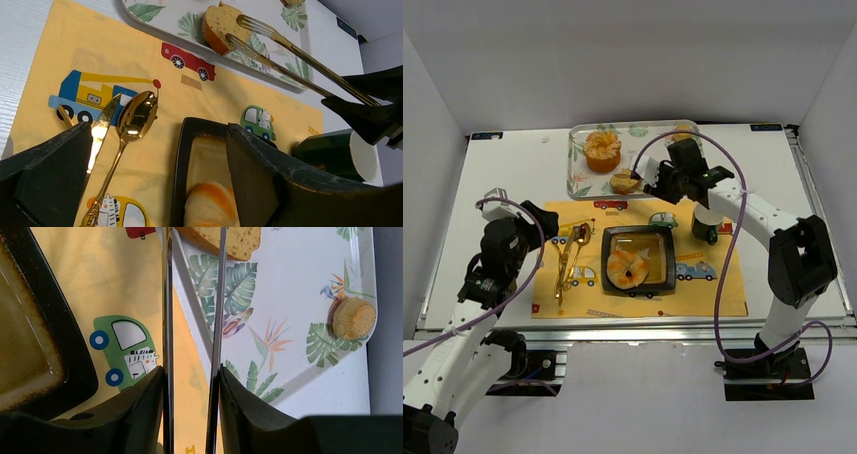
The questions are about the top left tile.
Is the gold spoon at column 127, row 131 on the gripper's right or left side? left
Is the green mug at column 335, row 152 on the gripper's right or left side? right
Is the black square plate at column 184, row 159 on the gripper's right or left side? right
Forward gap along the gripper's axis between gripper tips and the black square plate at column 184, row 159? 8.4 centimetres
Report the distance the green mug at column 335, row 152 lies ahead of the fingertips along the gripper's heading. 13.0 centimetres
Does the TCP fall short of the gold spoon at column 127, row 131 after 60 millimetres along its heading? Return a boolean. true
